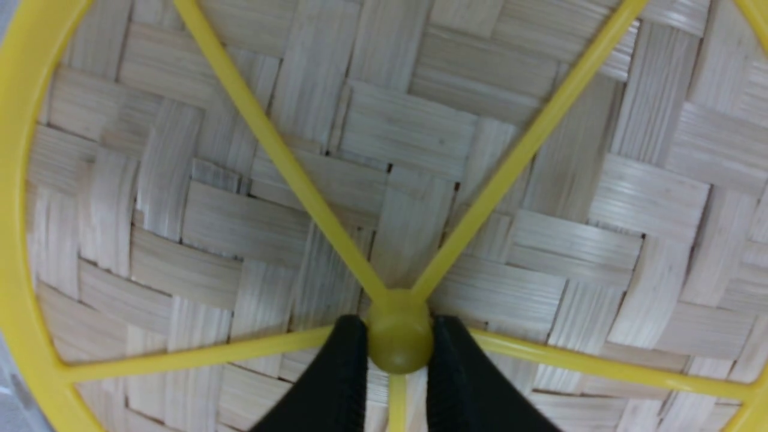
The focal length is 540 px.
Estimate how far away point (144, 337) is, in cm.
13.1
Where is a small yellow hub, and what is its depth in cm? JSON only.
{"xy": [401, 341], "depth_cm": 10.7}
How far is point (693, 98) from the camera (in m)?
0.111
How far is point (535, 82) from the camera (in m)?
0.109
